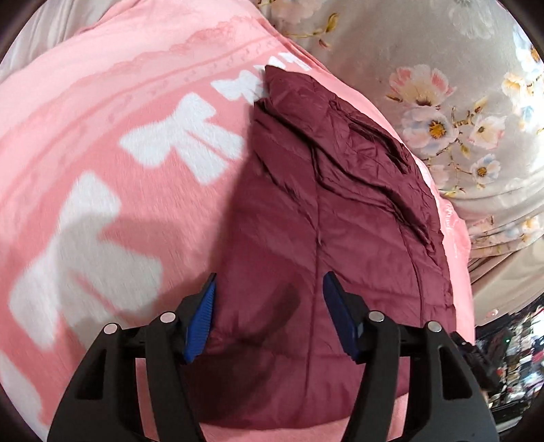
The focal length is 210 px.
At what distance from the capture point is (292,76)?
1.072 feet

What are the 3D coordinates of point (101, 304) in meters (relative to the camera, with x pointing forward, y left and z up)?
(0.082, 0.096, -0.048)

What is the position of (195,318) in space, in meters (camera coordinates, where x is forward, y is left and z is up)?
(0.077, 0.032, -0.041)

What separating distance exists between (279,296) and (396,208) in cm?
26.1

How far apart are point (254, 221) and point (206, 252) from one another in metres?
0.040

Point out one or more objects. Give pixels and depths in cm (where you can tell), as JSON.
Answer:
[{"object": "pink fleece blanket", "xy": [101, 111]}, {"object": "maroon quilted jacket", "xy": [340, 217], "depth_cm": 20.5}, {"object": "smooth grey bedsheet", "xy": [477, 67]}]

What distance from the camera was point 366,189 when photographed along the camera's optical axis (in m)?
0.264

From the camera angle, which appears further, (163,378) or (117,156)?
(117,156)

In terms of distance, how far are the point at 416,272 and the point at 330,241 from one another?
162 mm

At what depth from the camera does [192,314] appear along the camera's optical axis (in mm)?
78

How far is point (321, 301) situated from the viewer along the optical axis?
0.141m

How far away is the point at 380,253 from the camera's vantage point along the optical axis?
205mm

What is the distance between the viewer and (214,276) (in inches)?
4.50

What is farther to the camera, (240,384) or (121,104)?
(121,104)

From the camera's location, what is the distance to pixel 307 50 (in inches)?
18.13

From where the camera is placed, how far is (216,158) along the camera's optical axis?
175 mm

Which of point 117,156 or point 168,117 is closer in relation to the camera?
point 117,156

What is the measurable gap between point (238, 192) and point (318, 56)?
572mm
